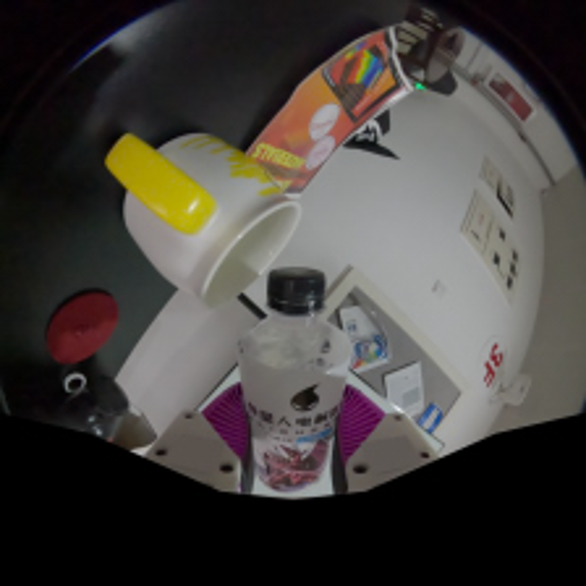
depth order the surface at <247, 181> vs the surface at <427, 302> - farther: the surface at <427, 302>
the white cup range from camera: 14.7 cm
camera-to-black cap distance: 9.6 cm
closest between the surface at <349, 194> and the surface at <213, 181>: the surface at <213, 181>
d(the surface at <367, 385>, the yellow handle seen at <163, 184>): 63.1 cm
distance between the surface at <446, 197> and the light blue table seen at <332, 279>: not in view
